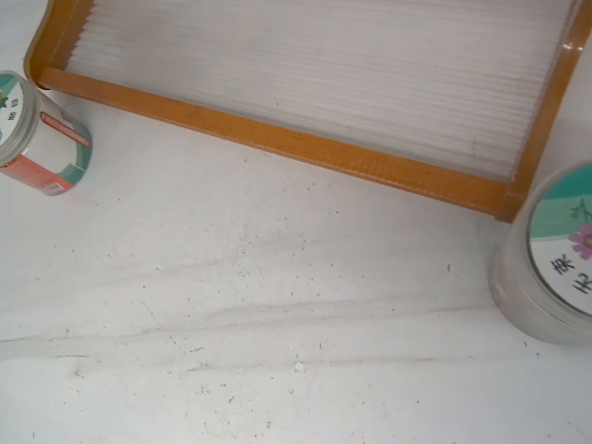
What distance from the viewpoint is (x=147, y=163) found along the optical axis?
1.359 feet

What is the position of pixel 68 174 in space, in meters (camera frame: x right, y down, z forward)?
(-0.235, -0.045, 0.417)

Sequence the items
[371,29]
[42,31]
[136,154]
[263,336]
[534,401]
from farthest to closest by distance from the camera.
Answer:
1. [42,31]
2. [136,154]
3. [371,29]
4. [263,336]
5. [534,401]

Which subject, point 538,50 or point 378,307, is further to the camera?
point 538,50

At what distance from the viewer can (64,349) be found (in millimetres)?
374

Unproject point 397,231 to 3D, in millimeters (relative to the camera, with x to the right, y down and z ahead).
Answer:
(75, 9, 335)

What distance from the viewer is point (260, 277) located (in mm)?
350

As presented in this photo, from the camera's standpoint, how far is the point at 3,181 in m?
0.461

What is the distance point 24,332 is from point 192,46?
1.057 feet

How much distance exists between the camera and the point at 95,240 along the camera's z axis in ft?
1.325

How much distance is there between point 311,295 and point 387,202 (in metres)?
0.090

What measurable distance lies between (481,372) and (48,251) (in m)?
0.409

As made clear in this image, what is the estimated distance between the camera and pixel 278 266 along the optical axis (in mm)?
349

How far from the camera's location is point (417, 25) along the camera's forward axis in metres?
0.383

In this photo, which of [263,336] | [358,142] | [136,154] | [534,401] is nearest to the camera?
[534,401]

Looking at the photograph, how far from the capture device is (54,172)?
404 millimetres

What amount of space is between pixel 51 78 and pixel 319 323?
390mm

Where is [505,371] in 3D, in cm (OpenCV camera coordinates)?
(13.7, 9.4, 28.9)

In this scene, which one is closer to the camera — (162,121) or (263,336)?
(263,336)

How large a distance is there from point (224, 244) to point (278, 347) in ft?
0.321

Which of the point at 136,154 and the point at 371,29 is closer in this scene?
the point at 371,29

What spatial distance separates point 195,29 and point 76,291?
0.277m

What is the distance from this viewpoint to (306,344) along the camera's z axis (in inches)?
12.74
